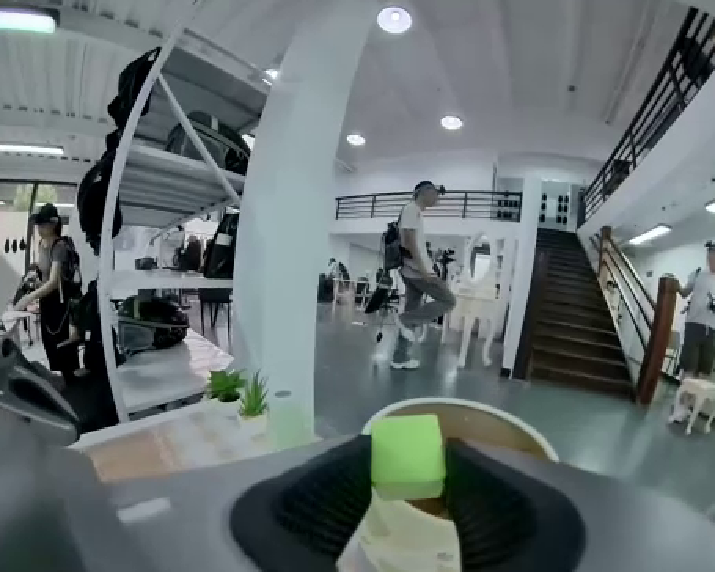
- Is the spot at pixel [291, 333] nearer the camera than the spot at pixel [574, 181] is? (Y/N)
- Y
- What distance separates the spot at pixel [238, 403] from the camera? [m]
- Close to 0.47 meters.
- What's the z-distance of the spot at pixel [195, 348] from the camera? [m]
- About 1.24 meters from the camera.
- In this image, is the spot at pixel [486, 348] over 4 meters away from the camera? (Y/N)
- N
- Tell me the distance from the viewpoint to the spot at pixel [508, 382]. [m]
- That's 1.79 meters.
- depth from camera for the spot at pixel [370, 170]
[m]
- That's 6.54 meters.
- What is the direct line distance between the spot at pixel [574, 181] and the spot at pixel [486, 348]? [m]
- ~4.79 meters
